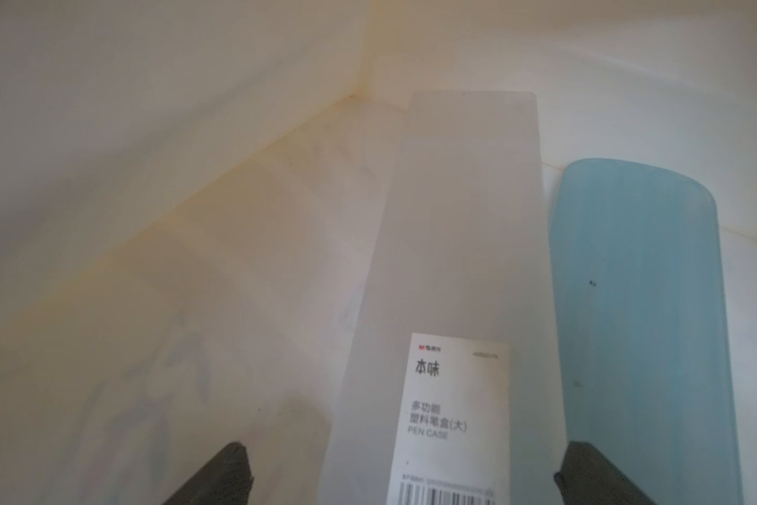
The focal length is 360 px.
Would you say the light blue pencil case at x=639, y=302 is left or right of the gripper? Right.
